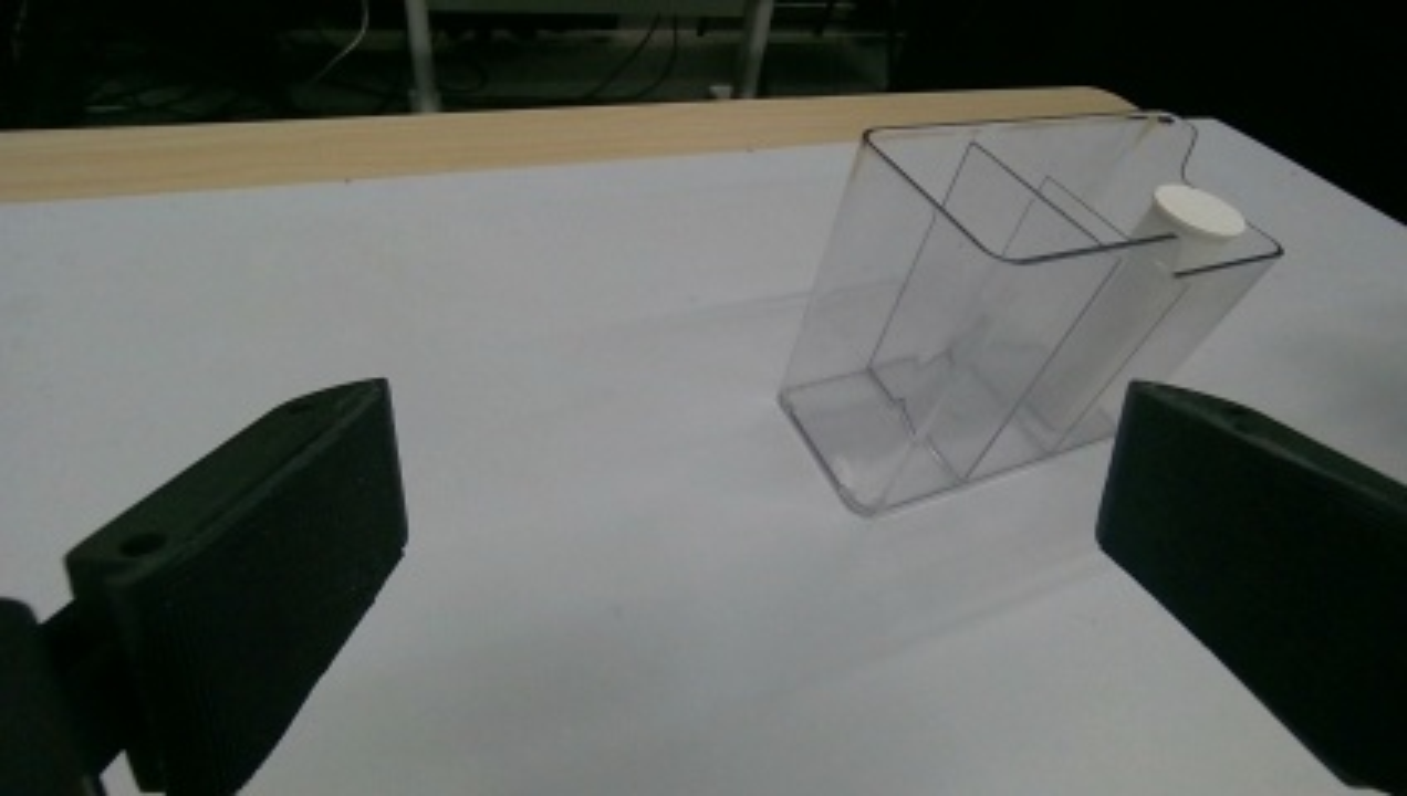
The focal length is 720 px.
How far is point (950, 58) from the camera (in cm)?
129.7
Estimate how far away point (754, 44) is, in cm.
162.9
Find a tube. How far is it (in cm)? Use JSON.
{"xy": [1146, 283], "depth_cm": 19.3}
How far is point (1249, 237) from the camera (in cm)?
22.4
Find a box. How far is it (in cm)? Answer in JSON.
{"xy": [927, 383], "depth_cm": 19.2}
